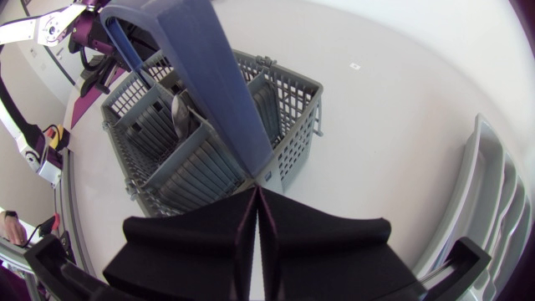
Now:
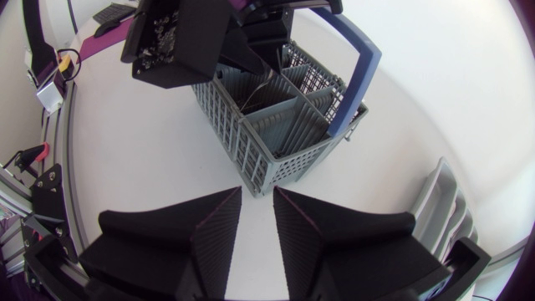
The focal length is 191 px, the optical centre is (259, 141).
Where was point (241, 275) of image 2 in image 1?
out of view
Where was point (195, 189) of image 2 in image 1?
hidden
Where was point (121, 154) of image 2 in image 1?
[108, 211]
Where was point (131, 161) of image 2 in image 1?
[115, 217]
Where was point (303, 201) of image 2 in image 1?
on the gripper
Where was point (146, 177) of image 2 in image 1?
hidden
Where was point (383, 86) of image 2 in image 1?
[381, 40]
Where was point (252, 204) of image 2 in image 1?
hidden
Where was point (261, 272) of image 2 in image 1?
out of view
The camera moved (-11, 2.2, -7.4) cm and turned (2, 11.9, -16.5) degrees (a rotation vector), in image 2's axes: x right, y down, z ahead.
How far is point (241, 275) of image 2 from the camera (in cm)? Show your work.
Match in image 1: out of view, so can't triangulate
Depth by eye ~ 18.7 cm
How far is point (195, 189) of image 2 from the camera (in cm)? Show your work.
Match in image 1: hidden, so can't triangulate
Depth by eye ~ 24.0 cm
